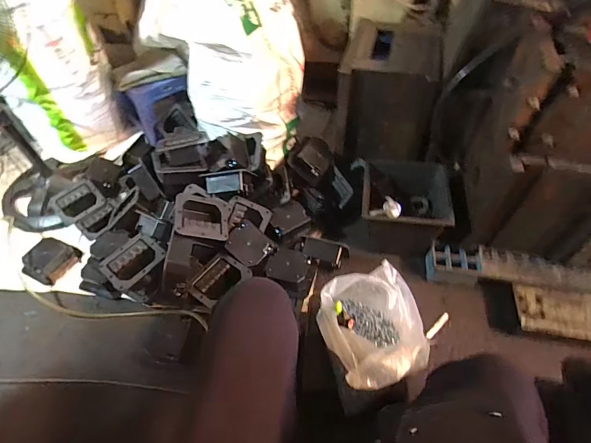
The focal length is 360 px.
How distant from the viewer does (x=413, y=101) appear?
1.05 meters

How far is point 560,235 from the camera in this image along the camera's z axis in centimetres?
98.0

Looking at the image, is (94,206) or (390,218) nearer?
(390,218)

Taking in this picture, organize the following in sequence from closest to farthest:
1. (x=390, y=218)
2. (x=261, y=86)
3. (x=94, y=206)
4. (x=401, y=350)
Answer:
(x=401, y=350) < (x=390, y=218) < (x=261, y=86) < (x=94, y=206)

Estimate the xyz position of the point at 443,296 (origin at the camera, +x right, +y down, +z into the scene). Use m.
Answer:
(0.441, 0.223, 1.067)

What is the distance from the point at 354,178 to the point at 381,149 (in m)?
0.14

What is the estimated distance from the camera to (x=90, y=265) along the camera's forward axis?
1.10m

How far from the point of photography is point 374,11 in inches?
47.64

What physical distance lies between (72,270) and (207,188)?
1.750ft

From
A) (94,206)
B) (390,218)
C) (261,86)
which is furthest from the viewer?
(94,206)

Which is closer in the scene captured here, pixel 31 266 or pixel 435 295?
pixel 435 295

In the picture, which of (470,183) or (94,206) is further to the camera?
(94,206)

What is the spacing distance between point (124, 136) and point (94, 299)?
79.8 cm

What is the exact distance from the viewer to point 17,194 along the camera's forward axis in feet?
4.48

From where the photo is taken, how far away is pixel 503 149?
0.83m

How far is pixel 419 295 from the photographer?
1012mm

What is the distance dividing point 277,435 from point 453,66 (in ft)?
3.10

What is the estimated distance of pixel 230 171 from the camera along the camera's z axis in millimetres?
1065

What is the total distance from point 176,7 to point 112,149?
69.9 cm

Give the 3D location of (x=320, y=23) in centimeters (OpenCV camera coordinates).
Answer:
(9.3, -73.2, 133.1)

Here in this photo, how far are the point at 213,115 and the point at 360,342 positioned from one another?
845 mm

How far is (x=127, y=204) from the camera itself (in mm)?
1131

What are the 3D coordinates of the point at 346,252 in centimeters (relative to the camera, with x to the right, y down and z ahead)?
(15.4, 9.6, 109.3)
